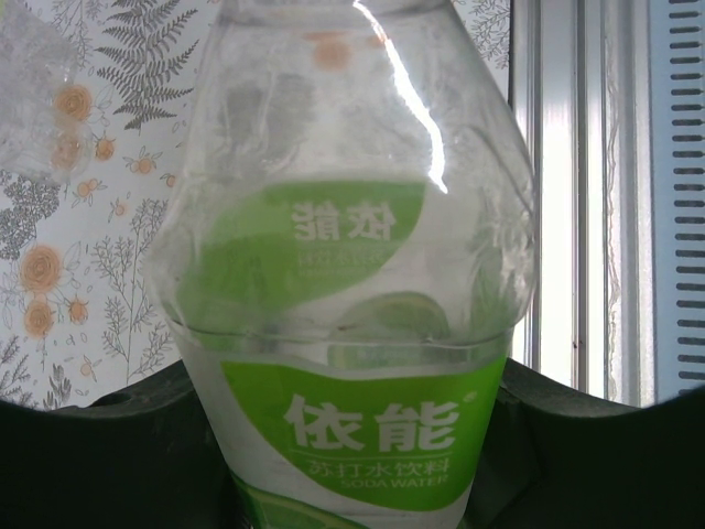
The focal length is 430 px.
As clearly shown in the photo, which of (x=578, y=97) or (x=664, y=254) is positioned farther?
(x=578, y=97)

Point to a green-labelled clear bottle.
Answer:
[353,332]

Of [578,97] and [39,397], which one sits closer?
[578,97]

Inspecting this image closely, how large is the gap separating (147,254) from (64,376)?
0.121 metres

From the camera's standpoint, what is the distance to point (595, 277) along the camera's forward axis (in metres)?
0.286

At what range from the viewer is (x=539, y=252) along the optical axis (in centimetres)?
29.5

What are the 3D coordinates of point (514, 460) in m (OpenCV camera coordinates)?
(0.026, 0.031, 0.068)

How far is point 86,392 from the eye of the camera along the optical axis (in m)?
0.344

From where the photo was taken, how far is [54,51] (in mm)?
393

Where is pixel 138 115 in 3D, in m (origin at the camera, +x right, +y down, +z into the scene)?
(-0.180, -0.129, 0.367)

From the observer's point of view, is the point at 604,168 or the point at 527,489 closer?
the point at 527,489

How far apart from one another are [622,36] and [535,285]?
188 millimetres

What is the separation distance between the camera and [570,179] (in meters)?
0.297

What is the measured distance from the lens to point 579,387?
0.280 metres

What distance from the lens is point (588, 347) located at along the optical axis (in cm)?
28.2

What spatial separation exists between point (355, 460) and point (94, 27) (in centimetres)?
46.6

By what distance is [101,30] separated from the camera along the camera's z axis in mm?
386

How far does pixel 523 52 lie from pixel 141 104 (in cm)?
31.2
